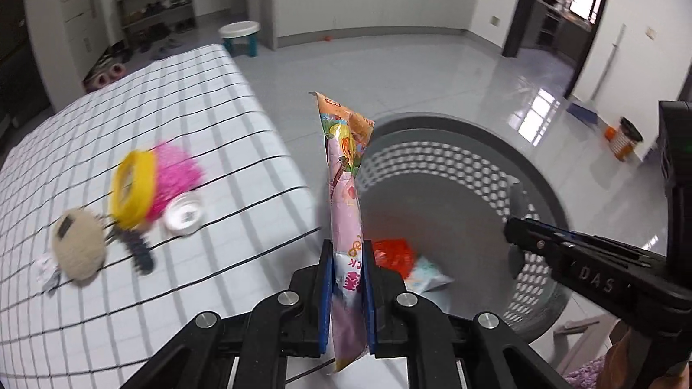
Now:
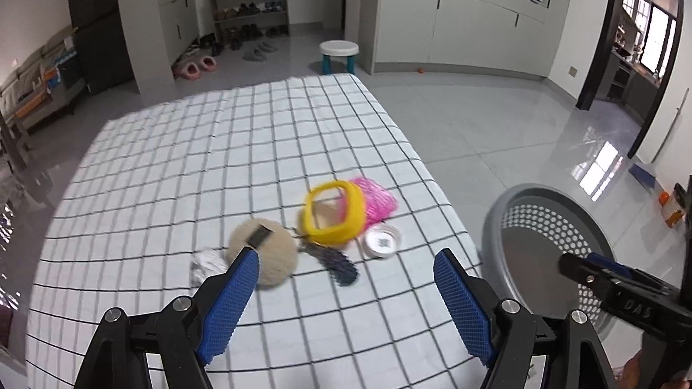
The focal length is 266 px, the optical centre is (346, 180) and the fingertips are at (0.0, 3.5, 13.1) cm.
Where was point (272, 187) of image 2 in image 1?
[104, 176]
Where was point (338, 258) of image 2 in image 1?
[136, 242]
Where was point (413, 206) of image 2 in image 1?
[234, 166]
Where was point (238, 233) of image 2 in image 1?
[55, 228]
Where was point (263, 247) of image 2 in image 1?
[65, 239]
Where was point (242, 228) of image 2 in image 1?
[58, 222]
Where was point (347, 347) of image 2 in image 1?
[144, 350]
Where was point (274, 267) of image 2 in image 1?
[75, 259]
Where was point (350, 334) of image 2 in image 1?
[147, 333]
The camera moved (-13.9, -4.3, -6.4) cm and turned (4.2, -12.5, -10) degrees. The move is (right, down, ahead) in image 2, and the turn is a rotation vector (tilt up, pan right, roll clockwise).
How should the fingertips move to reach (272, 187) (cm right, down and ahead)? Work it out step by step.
Same point in image 1: (104, 176)
Lens distortion: too large to triangulate
Estimated depth ≈ 34.6 cm
Right of the camera ≈ -9.9 cm
Down from the camera ≈ 0.9 cm
From the fingertips = (right, down, depth) − fingertips = (-9.9, 0.9, 34.6) − (0.0, 3.5, 13.1) = (-9.9, -2.6, 21.5) cm
Is that point where the fingertips would close? no
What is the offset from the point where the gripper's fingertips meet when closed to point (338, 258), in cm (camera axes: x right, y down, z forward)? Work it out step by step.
Same point in image 1: (136, 242)
Lens distortion: too large to triangulate
Estimated depth ≈ 26.5 cm
Right of the camera ≈ -0.9 cm
Down from the camera ≈ 8.0 cm
From the fingertips = (right, down, depth) − fingertips = (-0.9, 8.0, 26.5) − (0.0, 3.5, 13.1) = (-0.9, 4.5, 13.4) cm
Is that point where the fingertips would close? no
